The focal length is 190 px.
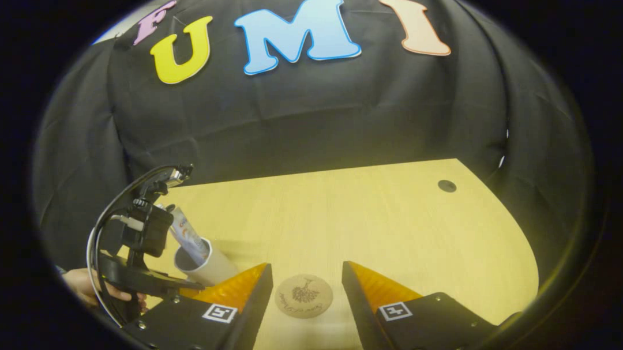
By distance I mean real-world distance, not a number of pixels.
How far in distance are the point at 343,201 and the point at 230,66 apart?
615 mm

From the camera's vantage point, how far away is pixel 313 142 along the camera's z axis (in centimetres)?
59.8

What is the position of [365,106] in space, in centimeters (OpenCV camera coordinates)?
(16.3, -23.5, 51.3)

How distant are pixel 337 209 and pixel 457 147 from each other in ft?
1.677

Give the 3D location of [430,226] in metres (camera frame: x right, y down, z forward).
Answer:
(0.246, 0.117, 0.314)

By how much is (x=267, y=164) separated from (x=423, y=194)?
1.697 ft

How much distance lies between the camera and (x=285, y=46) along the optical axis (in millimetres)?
448

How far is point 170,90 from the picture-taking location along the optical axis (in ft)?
1.753

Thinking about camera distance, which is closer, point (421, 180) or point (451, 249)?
point (451, 249)

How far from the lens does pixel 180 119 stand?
1.977ft

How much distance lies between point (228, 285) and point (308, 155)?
55.1 centimetres

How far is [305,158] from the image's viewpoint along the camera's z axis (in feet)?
2.066

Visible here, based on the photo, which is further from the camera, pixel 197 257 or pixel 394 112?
pixel 394 112

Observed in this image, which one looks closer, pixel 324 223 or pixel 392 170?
pixel 324 223

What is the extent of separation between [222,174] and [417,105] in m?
0.779

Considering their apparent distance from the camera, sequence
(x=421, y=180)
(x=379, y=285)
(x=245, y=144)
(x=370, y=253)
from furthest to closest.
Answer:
(x=245, y=144) → (x=421, y=180) → (x=370, y=253) → (x=379, y=285)

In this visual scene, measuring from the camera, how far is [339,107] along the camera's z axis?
1.736 ft

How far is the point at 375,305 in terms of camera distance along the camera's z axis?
78 mm

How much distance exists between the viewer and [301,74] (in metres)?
0.494

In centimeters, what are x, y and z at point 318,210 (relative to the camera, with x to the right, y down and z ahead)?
(1.5, 9.3, 41.7)

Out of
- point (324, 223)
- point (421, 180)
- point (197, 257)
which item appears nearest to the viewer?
point (197, 257)

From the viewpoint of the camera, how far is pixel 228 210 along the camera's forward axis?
0.455 meters

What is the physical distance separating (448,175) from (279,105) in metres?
0.576
